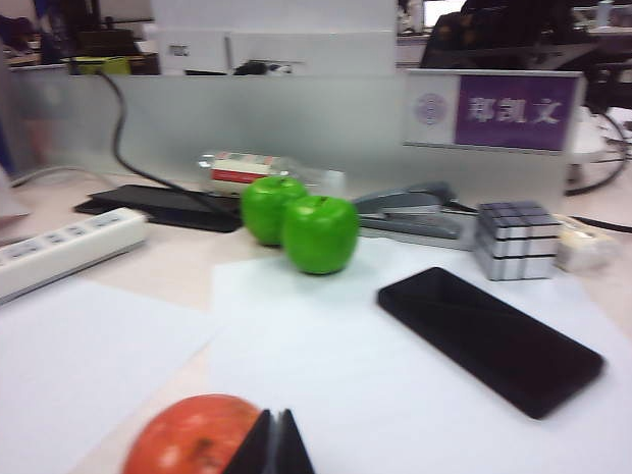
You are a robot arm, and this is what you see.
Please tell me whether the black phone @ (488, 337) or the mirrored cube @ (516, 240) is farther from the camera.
the mirrored cube
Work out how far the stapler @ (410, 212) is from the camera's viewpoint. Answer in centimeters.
~53.3 cm
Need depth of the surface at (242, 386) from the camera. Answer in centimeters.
~33.6 cm
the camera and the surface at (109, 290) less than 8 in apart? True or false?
false
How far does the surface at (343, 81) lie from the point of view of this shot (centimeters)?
~58.4 cm
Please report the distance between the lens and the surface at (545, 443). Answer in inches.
~11.0 in
